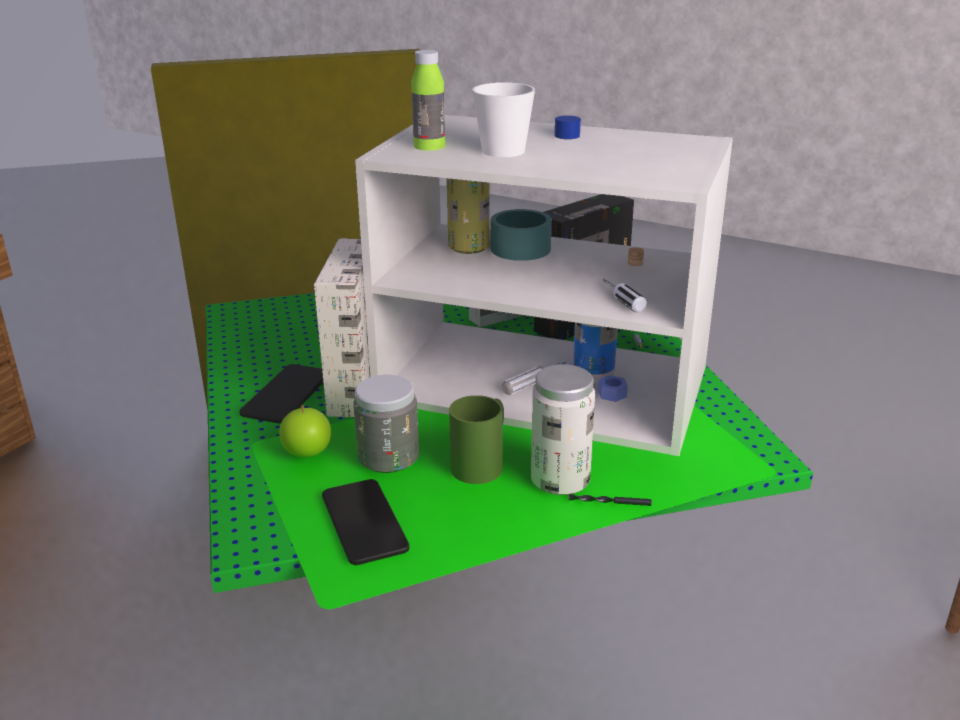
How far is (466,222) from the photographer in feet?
4.59

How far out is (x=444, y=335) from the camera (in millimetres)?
1585

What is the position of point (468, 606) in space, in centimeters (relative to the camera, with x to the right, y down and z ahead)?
(-2.6, 55.7, 214.8)

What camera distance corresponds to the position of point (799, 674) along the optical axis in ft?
6.45

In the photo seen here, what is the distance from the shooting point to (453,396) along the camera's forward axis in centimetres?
140.7

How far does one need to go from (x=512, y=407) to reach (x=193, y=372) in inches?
79.06

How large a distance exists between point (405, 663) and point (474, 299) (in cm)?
102.5

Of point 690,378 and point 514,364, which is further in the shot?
point 514,364

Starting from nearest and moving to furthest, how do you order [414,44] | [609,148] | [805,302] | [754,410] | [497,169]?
[497,169] → [609,148] → [754,410] → [805,302] → [414,44]

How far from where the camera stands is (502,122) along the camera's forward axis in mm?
1226

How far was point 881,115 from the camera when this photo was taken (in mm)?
3689

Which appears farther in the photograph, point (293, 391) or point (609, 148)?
point (293, 391)

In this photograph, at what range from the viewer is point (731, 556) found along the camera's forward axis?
2.29 meters

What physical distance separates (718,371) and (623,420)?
6.085 ft

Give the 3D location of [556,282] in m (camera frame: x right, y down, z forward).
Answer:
(0.107, -0.109, 1.333)

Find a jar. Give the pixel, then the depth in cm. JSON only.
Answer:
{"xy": [386, 423], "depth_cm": 121.3}

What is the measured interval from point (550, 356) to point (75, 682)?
124.2 cm

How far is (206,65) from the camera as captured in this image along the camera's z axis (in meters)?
2.29
